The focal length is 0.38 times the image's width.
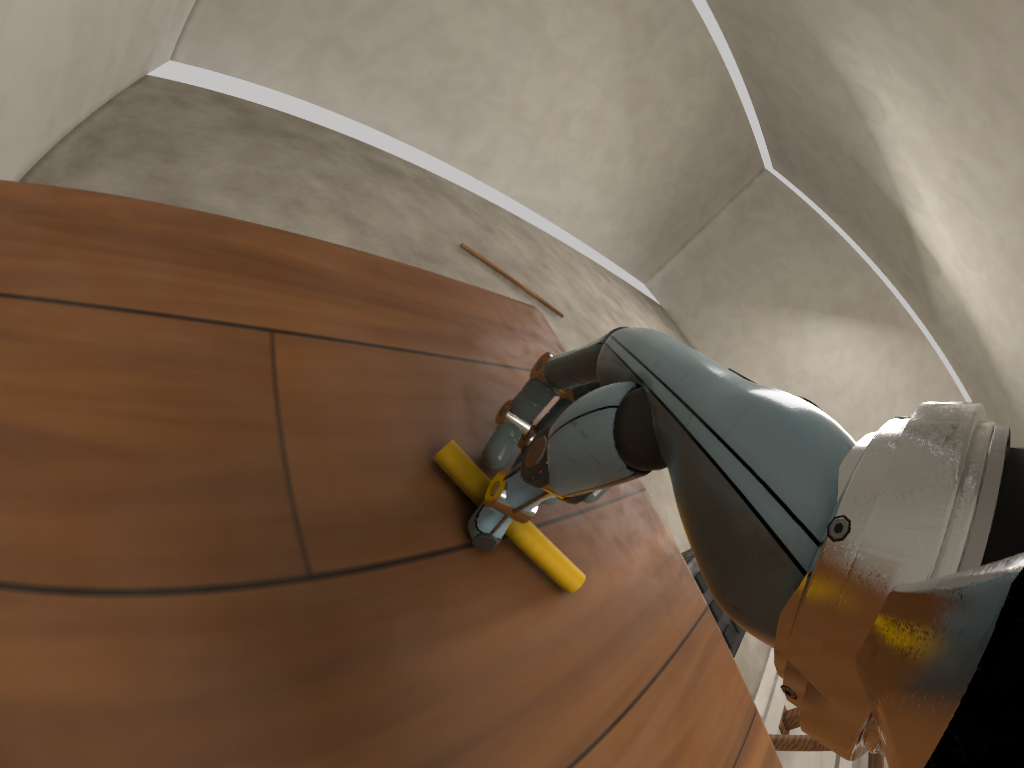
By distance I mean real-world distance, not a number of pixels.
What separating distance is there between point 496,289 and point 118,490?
241.9 cm

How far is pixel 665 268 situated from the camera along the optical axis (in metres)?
7.248

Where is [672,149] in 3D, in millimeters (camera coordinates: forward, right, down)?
(4783, 2373, -3468)

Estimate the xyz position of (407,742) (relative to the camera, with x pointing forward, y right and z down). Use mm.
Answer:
(93, -36, 124)

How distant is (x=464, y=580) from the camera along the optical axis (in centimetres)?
15.7

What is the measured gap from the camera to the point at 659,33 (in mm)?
3090

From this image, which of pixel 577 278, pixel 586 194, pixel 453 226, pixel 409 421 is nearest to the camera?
pixel 409 421

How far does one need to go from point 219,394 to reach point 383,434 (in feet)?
0.261

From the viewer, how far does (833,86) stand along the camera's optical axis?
230.4cm

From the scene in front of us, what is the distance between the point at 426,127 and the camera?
3383mm

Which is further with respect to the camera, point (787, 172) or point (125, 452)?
point (787, 172)

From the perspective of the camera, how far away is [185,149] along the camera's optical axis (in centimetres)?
122.7

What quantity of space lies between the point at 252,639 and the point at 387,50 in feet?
13.313

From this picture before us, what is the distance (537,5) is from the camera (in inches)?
100.73

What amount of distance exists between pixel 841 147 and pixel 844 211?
5.773 ft

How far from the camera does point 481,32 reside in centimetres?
267.7

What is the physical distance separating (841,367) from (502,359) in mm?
7099

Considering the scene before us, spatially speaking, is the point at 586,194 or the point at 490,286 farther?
the point at 586,194

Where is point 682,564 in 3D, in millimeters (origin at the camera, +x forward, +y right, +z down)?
(281, 140, 149)

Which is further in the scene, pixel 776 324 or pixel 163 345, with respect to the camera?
pixel 776 324

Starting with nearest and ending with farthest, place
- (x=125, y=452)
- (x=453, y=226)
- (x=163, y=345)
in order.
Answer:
(x=125, y=452) → (x=163, y=345) → (x=453, y=226)

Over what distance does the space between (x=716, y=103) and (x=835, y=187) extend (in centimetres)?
227.1

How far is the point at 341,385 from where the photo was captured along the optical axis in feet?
0.595
